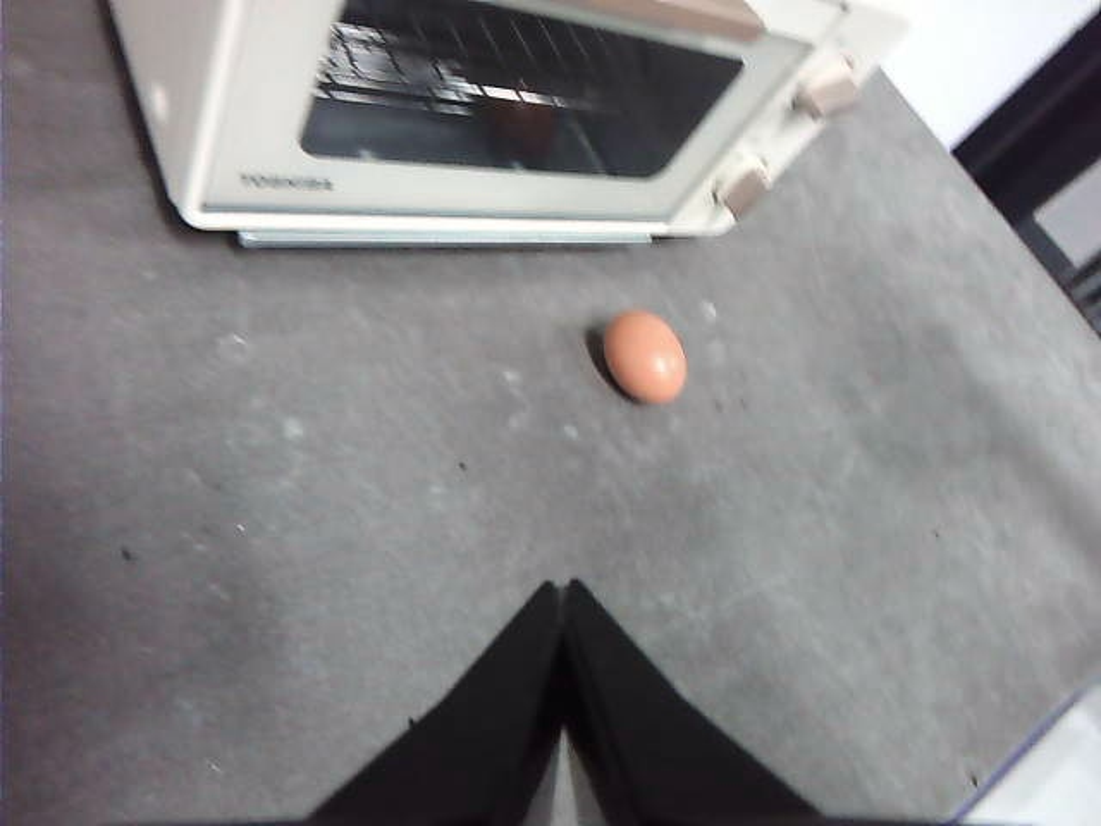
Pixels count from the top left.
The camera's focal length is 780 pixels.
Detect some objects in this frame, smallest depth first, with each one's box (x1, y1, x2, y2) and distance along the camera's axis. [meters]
1. white toaster oven: [110, 0, 905, 246]; 0.323 m
2. brown egg: [604, 310, 686, 404]; 0.448 m

